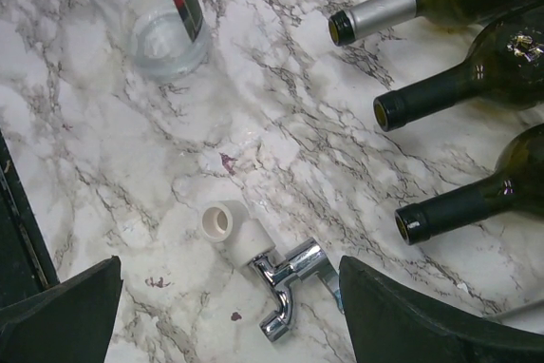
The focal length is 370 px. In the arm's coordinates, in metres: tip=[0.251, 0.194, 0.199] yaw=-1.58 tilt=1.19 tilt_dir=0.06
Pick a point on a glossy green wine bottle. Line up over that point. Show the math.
Glossy green wine bottle: pixel (452, 7)
Going straight down, the gripper lands at: (277, 303)
Gap right in the image ~ 0.161 m
Gap up in the image ~ 0.230 m
Image right, in the arm's axes = (cos(yaw), sin(yaw)) = (cos(-1.58), sin(-1.58)) = (-0.009, -1.000)
Image up, in the arm's axes = (-sin(yaw), cos(yaw)) = (1.000, -0.009)
Move = gap right * image right + gap up * image up = 0.161 * (-0.009, -1.000) + 0.230 * (1.000, -0.009) = (0.229, -0.163) m
Target = tip + move = (0.251, 0.194) + (0.229, -0.163) = (0.480, 0.031) m
Length of the move = sqrt(0.229**2 + (-0.163)**2) = 0.281 m
Lined up already (within 0.02 m)? 0.281 >= 0.02, so no
